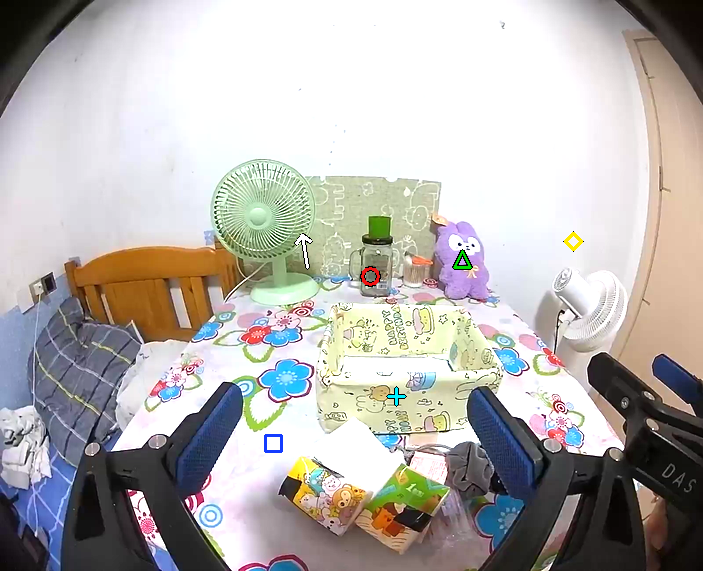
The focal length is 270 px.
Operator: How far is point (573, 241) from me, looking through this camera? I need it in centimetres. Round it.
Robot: approx. 71 cm
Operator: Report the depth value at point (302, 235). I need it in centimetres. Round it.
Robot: approx. 53 cm
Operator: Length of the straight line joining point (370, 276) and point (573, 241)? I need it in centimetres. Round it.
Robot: approx. 77 cm
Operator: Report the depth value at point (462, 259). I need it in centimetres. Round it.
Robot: approx. 63 cm
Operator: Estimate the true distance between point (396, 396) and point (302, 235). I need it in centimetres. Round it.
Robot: approx. 39 cm
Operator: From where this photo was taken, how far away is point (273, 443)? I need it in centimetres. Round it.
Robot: approx. 28 cm
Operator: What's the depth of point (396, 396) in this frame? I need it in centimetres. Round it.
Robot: approx. 25 cm
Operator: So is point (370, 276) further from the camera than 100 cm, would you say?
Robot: nope
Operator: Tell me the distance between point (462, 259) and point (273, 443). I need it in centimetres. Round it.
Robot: approx. 58 cm
